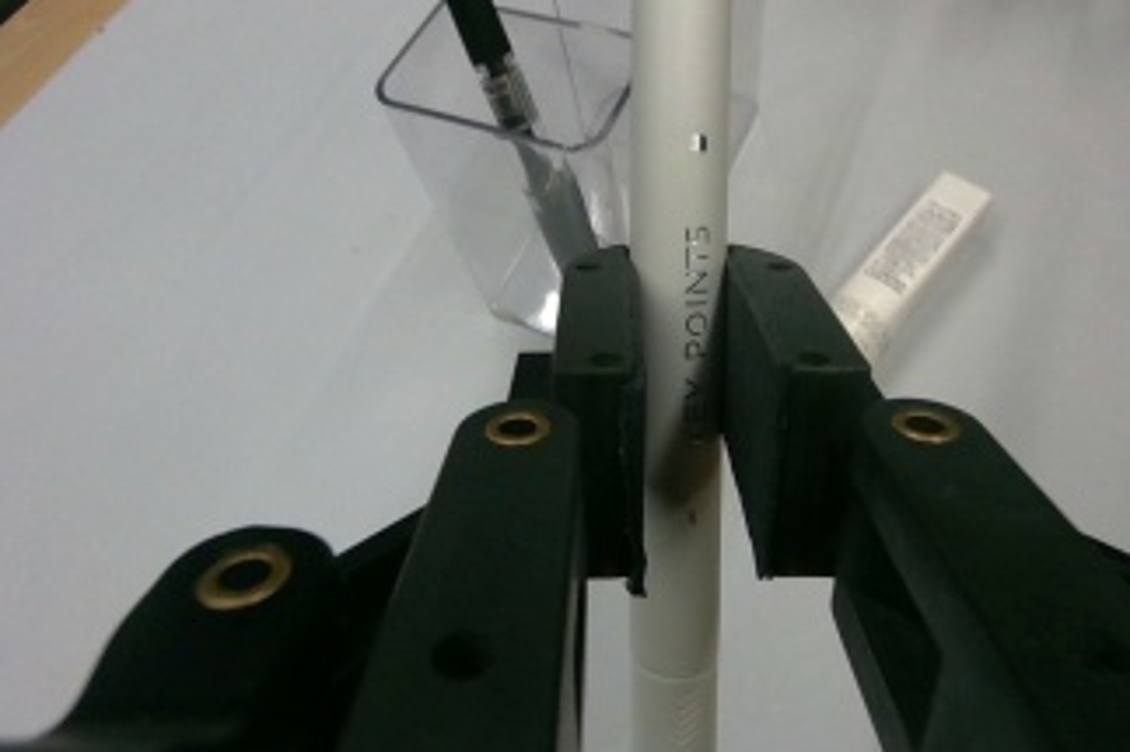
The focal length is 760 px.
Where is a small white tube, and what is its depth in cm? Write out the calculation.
Pixel: (907, 260)
Edge pixels: (880, 242), (932, 278)
Size in pixels = √((932 - 880)² + (278 - 242)²) = 63 px
Actual size ≈ 1.9 cm
Distance from the camera = focal length × actual size / size in pixels = 760 × 1.9 / 63 = 22.9 cm
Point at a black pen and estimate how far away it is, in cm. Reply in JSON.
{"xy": [474, 19], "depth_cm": 19.1}
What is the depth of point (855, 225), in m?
0.271
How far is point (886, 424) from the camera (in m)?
0.074
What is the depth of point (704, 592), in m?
0.107
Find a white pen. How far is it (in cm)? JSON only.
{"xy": [683, 155], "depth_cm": 9.3}
